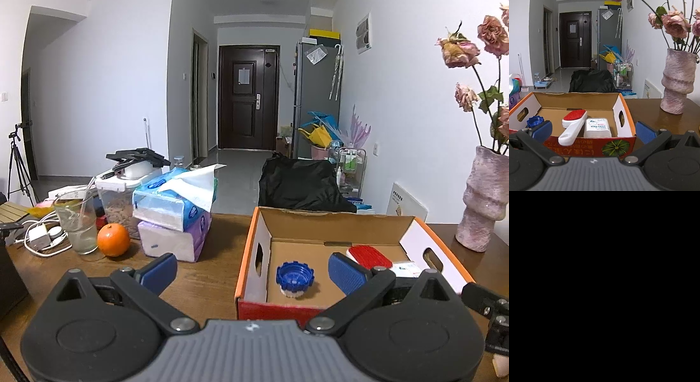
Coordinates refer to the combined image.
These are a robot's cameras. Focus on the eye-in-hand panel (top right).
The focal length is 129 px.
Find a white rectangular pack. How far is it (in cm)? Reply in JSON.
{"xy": [597, 126], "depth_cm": 30.3}
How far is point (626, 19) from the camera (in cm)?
217.6
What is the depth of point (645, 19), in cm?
126.1
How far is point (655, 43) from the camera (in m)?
1.094
